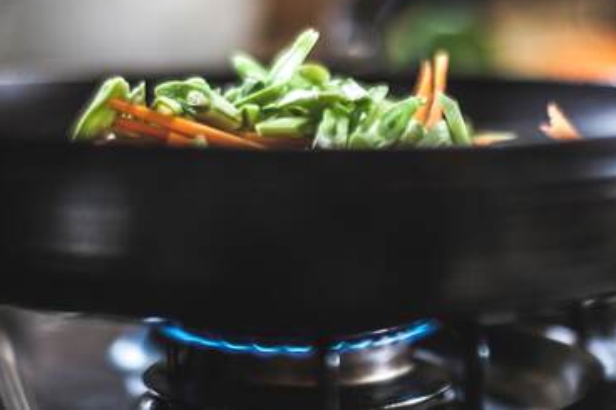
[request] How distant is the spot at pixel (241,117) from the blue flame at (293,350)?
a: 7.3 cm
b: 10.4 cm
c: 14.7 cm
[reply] a
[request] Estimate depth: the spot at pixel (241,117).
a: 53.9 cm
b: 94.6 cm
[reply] a
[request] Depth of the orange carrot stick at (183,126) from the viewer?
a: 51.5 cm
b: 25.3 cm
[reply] a
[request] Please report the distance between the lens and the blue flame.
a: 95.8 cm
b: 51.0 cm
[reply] b
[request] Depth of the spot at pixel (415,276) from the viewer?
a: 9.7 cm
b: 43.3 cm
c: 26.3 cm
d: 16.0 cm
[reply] b
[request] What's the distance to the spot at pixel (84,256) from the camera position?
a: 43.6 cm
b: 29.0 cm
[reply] a
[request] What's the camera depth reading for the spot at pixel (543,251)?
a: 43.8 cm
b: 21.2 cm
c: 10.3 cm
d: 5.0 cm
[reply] a
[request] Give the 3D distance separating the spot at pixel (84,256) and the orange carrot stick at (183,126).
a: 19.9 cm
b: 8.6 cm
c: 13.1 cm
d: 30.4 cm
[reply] b
